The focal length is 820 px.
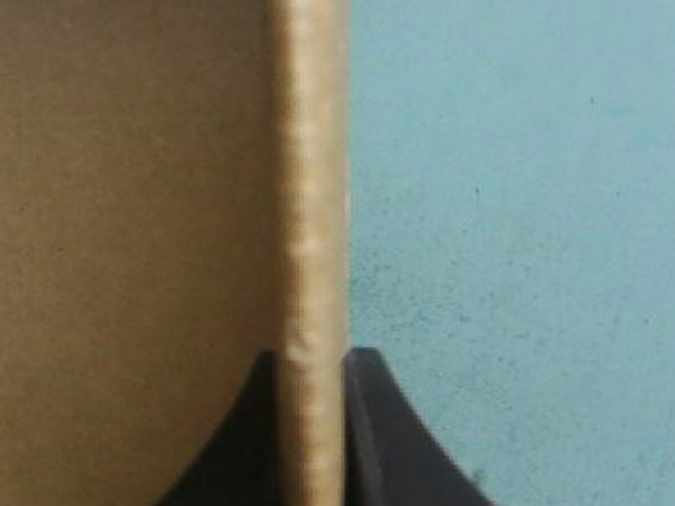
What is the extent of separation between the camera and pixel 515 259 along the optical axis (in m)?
0.439

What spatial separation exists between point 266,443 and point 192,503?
1.4 cm

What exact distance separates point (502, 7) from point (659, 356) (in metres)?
0.210

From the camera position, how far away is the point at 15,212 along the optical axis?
0.529ft

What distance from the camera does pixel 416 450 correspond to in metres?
0.093

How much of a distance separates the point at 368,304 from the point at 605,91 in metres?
0.185

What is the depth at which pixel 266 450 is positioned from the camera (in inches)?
3.59

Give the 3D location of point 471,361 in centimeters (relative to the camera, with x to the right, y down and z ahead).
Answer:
(6.7, 5.4, 42.4)

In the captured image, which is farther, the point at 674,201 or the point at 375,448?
the point at 674,201

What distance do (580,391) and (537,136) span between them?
13.8 cm

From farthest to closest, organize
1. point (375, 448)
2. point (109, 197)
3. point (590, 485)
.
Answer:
point (590, 485) > point (109, 197) > point (375, 448)

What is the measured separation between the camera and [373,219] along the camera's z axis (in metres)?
0.437

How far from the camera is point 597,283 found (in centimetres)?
44.1

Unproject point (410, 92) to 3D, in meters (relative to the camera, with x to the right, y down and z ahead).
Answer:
(0.041, -0.090, 0.457)

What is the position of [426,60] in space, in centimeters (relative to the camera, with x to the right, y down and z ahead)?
(5.1, -10.9, 46.3)

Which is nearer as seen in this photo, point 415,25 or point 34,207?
point 34,207

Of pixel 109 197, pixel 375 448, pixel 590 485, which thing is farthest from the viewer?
pixel 590 485

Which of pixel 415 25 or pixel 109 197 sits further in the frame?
pixel 415 25

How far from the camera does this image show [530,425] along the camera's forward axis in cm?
41.8

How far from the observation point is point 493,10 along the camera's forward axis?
47.5 centimetres

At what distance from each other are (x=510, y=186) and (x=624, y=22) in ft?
0.414

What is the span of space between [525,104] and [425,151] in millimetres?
65

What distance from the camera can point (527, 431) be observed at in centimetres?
41.7
